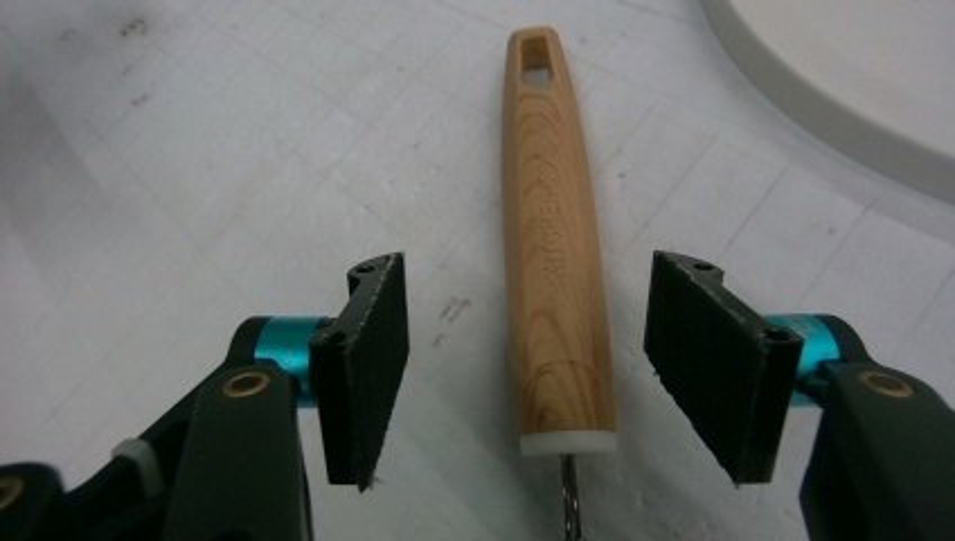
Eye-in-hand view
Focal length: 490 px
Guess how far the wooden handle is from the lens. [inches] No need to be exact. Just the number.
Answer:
4
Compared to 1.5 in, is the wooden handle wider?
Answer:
nope
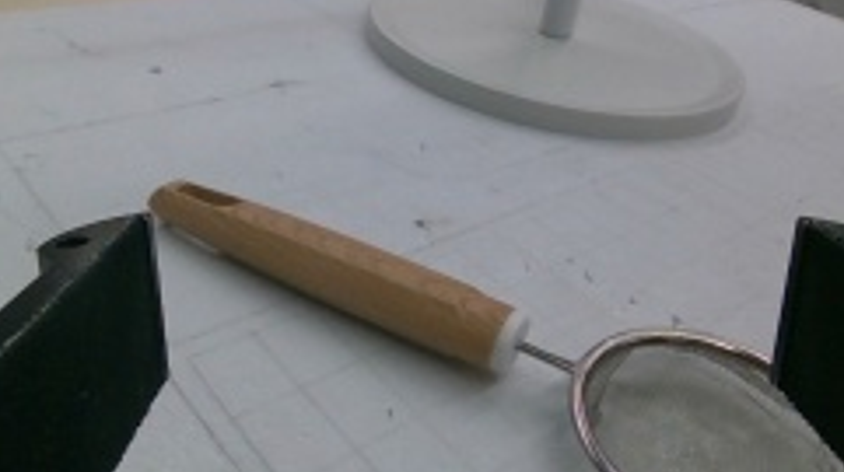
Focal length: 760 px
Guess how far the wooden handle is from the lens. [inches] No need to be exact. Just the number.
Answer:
8
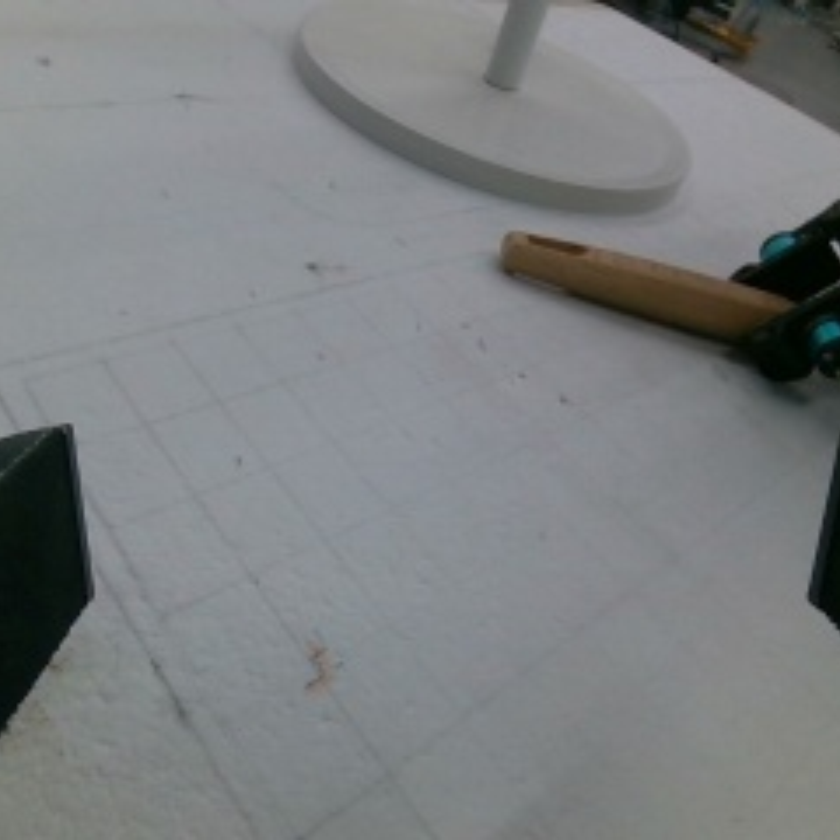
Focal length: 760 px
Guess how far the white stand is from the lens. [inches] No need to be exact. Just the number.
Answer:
14
